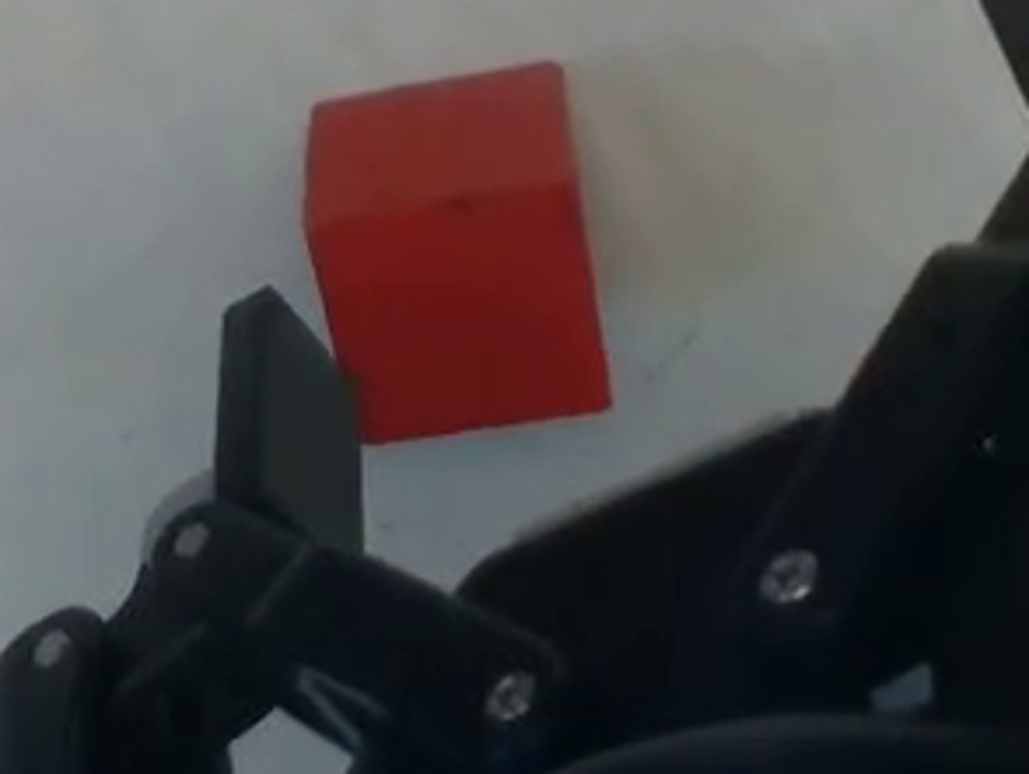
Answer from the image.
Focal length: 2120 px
What gripper opening do I need for the red block? Reply in plain English.

The estimated width of the red block is 0.049 m.

